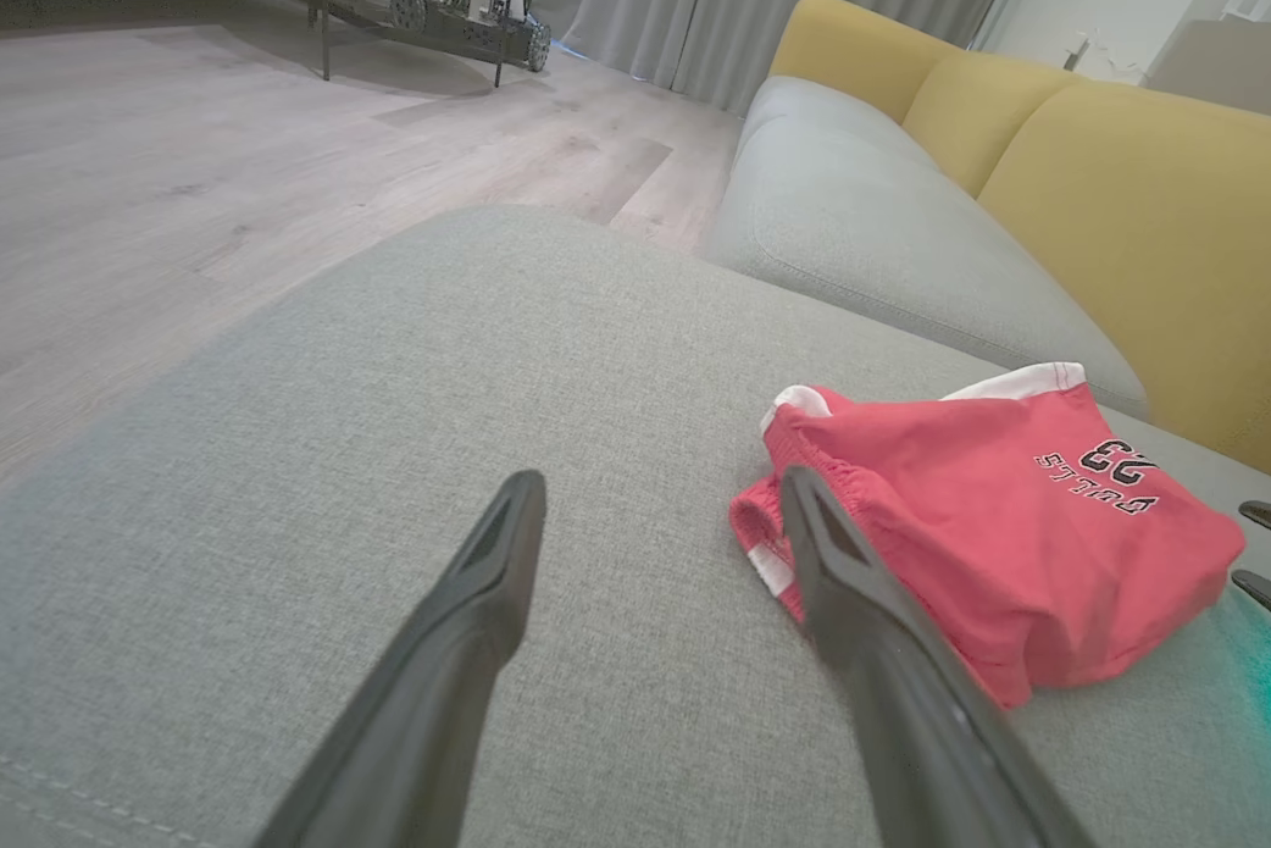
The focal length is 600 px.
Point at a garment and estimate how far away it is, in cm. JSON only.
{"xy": [1063, 556], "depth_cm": 23.1}
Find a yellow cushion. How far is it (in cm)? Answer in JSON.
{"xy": [981, 95], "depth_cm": 160.8}
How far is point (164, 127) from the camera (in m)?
1.21
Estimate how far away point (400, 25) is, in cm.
213.7
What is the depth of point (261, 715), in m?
0.17
